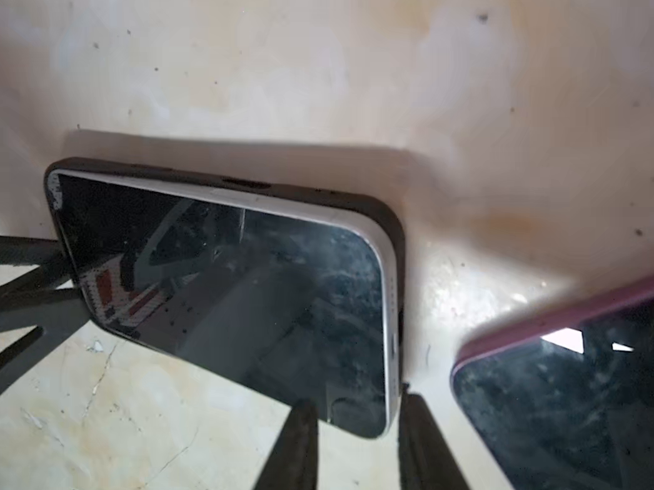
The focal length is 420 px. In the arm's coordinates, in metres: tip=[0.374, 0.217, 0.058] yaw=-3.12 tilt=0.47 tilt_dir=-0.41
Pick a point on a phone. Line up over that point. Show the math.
Phone: pixel (243, 275)
Going straight down, the gripper lands at: (396, 352)
Error right in the image ~ -0.050 m
Error up in the image ~ 0.014 m
Image right, in the arm's axes = (cos(yaw), sin(yaw)) = (cos(-3.12), sin(-3.12)) = (-1.000, -0.022)
Image up, in the arm's axes = (-sin(yaw), cos(yaw)) = (0.022, -1.000)
Move = error right * image right + error up * image up = -0.050 * (-1.000, -0.022) + 0.014 * (0.022, -1.000) = (0.050, -0.013) m
Target = tip + move = (0.374, 0.217) + (0.050, -0.013) = (0.424, 0.204) m
Length of the move = sqrt(0.050**2 + (-0.013)**2) = 0.052 m
Lined up before moving (within 0.02 m)? 0.052 >= 0.02, so no
